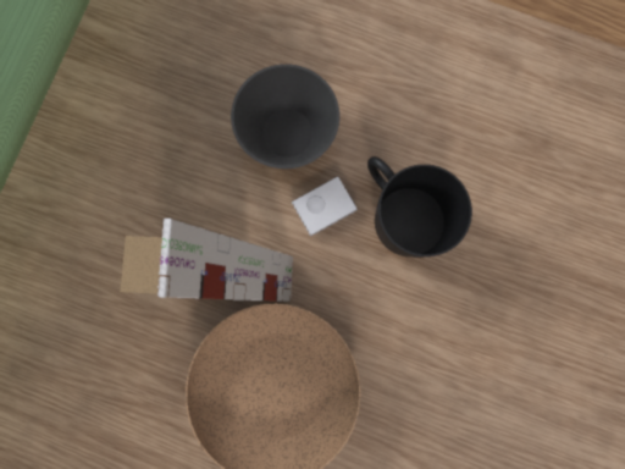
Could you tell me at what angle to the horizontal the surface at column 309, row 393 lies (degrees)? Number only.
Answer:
0
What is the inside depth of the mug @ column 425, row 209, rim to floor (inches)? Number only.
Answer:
3
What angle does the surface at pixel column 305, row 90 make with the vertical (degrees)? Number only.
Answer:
26
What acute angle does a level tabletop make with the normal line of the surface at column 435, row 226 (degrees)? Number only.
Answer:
90
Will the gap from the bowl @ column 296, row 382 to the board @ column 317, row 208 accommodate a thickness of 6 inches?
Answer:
no
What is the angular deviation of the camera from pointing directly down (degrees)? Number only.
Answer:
7
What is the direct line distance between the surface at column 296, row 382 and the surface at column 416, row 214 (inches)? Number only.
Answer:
9
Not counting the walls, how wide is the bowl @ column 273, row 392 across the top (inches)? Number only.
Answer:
7
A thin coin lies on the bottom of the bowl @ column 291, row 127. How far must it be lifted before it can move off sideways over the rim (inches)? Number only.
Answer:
2
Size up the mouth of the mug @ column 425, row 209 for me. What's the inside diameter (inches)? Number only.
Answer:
4
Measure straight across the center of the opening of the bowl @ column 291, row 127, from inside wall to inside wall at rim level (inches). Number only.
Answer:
4
